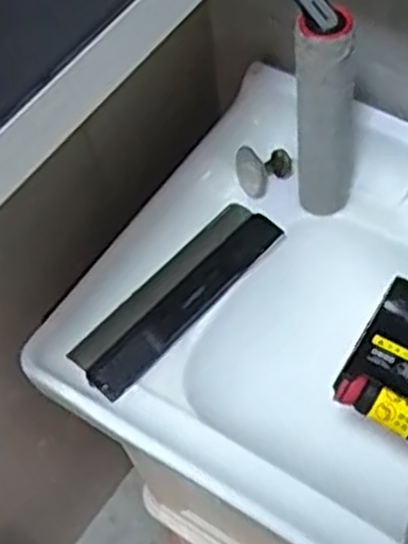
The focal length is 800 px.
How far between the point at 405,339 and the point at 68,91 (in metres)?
0.35

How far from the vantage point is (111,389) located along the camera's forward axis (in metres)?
0.84

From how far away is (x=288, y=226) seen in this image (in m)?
0.93

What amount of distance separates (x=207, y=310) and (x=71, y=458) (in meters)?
0.44

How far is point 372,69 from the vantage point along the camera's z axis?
0.87 meters

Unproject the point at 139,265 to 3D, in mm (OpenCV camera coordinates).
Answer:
(-73, -7, 916)

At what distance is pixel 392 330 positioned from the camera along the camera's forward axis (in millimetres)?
677

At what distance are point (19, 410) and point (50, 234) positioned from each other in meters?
0.23

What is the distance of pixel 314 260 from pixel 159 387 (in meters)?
0.23

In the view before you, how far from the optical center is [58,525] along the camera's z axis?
147.7 centimetres

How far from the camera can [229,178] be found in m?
0.96

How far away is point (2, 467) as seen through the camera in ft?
3.42

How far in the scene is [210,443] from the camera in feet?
2.69

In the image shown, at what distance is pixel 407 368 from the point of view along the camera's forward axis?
675 millimetres

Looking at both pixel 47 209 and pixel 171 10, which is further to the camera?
pixel 47 209

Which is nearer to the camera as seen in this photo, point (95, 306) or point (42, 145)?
point (42, 145)

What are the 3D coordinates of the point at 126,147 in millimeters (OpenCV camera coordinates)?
(-93, -151, 976)

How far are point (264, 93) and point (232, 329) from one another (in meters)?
0.30

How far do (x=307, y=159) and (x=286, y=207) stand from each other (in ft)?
0.32

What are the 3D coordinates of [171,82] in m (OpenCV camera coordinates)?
(-0.040, -0.232, 0.975)

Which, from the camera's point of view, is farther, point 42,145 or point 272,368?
point 272,368
